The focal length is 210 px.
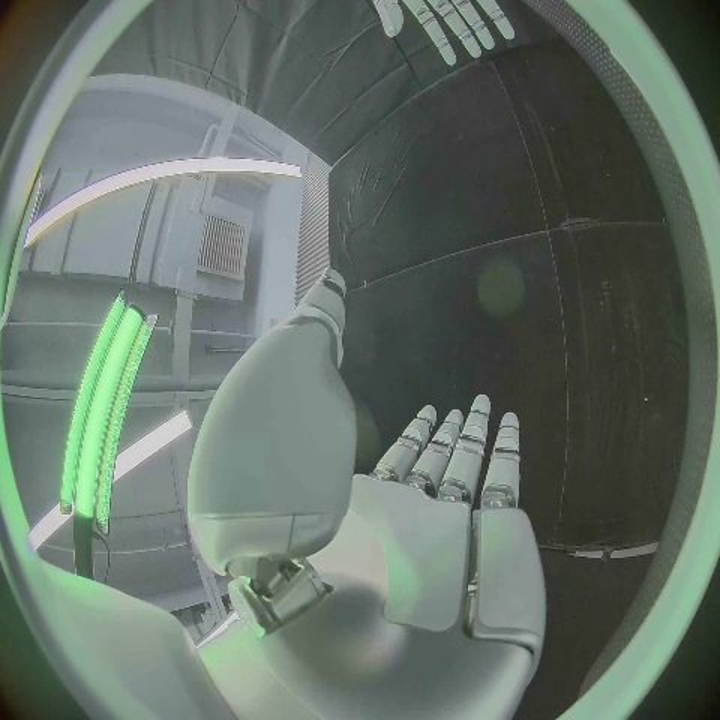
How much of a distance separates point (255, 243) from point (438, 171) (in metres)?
2.162

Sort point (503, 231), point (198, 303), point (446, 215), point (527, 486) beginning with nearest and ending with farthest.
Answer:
1. point (527, 486)
2. point (503, 231)
3. point (446, 215)
4. point (198, 303)

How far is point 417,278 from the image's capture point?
0.729 meters

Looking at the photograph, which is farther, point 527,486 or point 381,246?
point 381,246

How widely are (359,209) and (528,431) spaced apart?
41.17 inches

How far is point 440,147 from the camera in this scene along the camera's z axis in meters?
0.619

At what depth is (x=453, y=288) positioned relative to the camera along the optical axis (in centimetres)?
63.6

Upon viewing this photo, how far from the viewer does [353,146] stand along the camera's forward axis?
0.966 metres

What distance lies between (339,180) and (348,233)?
0.334 meters

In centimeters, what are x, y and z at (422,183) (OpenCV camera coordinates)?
(24.2, -58.4, 68.9)

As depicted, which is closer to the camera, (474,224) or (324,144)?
(474,224)

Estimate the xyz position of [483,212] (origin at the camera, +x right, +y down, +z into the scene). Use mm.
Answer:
(405, -403, 541)

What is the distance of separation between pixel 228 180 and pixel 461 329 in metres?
2.668

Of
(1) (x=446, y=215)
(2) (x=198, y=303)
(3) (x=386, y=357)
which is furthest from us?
(2) (x=198, y=303)

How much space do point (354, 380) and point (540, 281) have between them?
0.802 m

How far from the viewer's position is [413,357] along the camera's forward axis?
74.5cm

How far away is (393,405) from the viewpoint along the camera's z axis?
787 mm

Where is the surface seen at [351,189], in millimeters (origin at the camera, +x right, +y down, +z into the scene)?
(-63, -761, 967)

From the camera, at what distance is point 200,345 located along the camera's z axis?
1.769 meters

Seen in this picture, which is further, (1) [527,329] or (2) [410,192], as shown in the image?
(2) [410,192]

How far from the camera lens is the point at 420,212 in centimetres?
70.5

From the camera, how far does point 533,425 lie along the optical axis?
43.9cm

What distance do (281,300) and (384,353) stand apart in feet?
3.879
